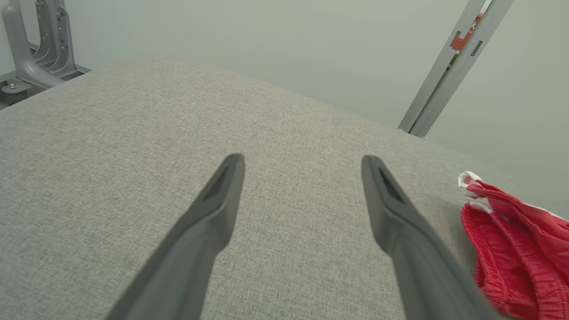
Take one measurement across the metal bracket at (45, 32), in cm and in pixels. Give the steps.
Actual span ~ 17.6 cm
Opposite edges: (45, 1), (45, 62)
Span in pixels = 62 - 1 = 61 px
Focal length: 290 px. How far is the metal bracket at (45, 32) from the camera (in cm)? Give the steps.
Depth = focal length * actual span / span in pixels = 290 * 17.6 / 61 = 83.7 cm
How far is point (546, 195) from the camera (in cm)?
40.7
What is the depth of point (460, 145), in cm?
74.2
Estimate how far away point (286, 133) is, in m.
0.335
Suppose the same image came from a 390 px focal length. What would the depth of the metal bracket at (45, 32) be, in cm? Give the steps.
Depth = focal length * actual span / span in pixels = 390 * 17.6 / 61 = 112.5 cm
